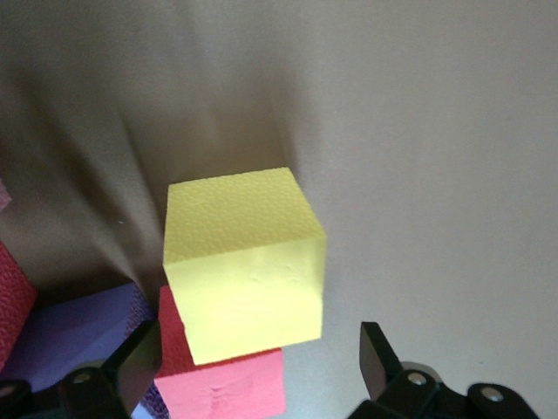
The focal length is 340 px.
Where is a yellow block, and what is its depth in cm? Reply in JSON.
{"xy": [245, 257], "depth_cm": 12.4}
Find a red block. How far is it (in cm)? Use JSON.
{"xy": [241, 388], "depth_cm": 16.9}
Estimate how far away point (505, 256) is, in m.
0.260
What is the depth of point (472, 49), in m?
0.163
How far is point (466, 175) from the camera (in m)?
0.206
